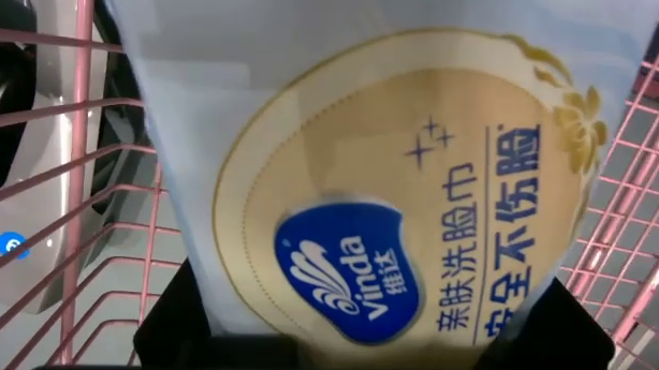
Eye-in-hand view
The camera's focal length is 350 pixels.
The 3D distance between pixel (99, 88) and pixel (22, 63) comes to 6.3 inches.
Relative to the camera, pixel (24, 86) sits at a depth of 21.4 inches.
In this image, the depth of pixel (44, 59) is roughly 18.7 inches.
